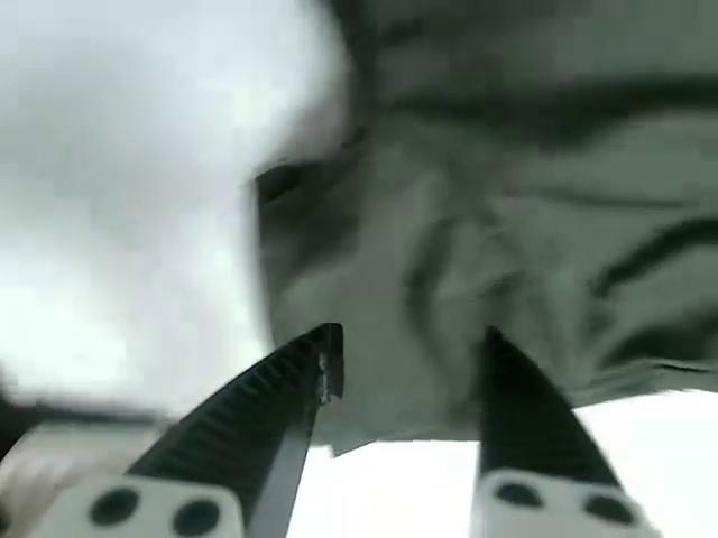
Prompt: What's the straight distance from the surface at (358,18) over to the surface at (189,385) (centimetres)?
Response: 14.3 centimetres

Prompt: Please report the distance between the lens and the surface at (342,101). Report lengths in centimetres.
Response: 15.9 centimetres

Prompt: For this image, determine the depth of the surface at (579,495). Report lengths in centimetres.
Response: 7.7 centimetres

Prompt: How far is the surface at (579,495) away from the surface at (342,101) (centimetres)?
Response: 12.6 centimetres

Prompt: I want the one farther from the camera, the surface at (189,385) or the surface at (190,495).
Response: the surface at (189,385)

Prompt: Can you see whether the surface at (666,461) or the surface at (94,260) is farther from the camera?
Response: the surface at (666,461)

